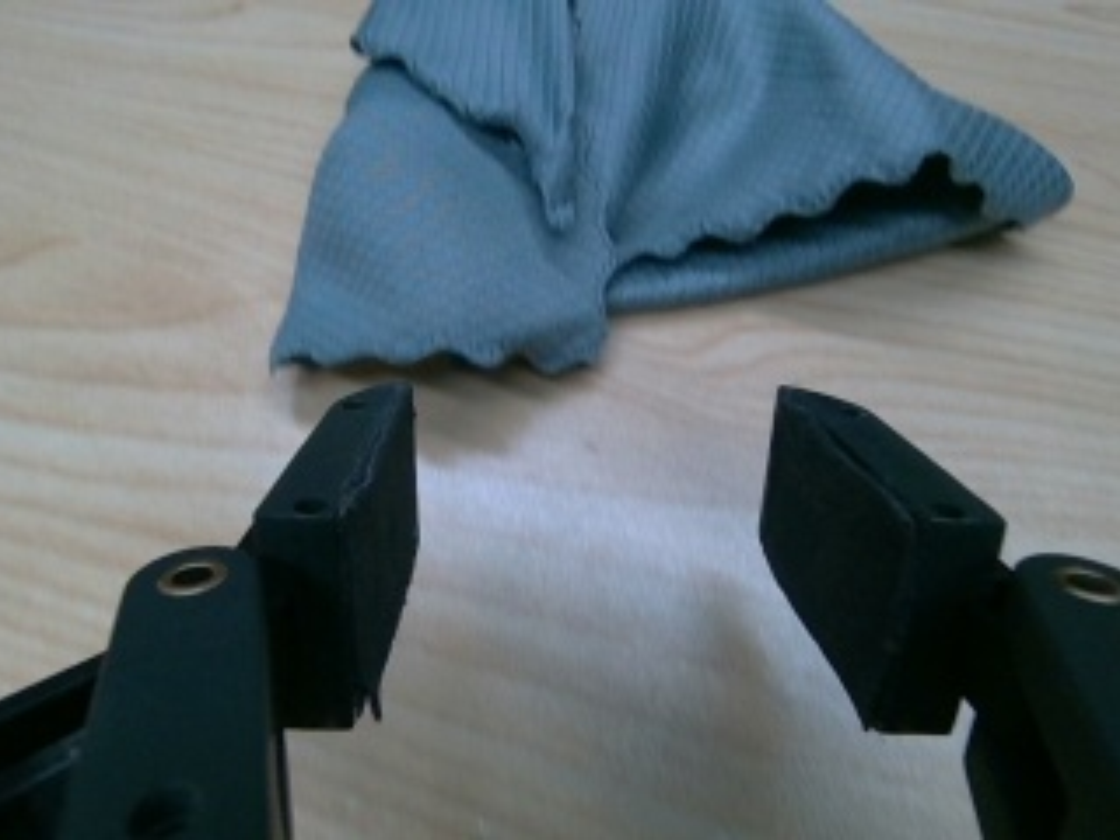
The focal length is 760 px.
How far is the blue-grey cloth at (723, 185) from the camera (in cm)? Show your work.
Real size ≈ 14.0 cm
Edge pixels: (316, 185), (1069, 185)
Size in pixels = 1069 - 316 = 753 px
Distance = focal length × real size / size in pixels = 760 × 14.0 / 753 = 14.1 cm
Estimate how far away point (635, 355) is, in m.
0.146
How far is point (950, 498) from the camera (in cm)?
7.1
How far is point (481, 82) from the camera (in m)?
0.148
